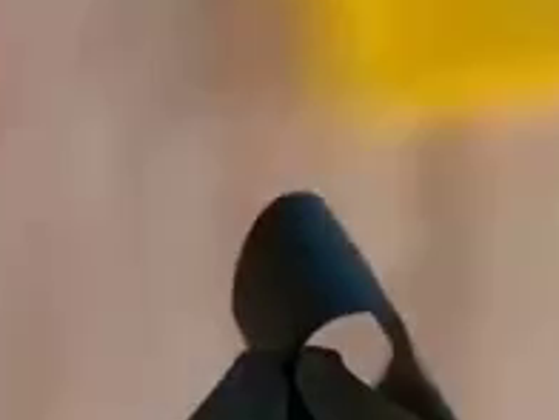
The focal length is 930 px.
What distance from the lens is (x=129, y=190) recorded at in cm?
19.7

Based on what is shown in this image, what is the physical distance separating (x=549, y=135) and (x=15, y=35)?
0.393 ft

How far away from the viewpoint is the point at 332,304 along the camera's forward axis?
0.105m

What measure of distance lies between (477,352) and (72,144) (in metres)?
0.100

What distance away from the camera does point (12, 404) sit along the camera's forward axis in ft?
0.625

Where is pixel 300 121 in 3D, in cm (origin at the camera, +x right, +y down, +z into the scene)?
(0.4, -1.9, 20.5)

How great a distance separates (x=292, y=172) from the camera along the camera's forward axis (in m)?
0.204

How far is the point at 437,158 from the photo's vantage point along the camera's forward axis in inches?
8.25

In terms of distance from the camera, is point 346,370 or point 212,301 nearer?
point 346,370

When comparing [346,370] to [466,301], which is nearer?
[346,370]

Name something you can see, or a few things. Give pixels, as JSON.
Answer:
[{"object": "black rubber band", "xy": [312, 278]}]

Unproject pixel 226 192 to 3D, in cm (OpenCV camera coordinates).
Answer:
(-1.2, -0.4, 20.1)

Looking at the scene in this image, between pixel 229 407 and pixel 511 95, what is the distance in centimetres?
8.8

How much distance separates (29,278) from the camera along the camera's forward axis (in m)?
0.193

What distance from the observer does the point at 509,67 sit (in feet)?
0.687

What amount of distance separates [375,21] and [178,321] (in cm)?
7.8

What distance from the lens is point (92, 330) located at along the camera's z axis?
0.637 feet
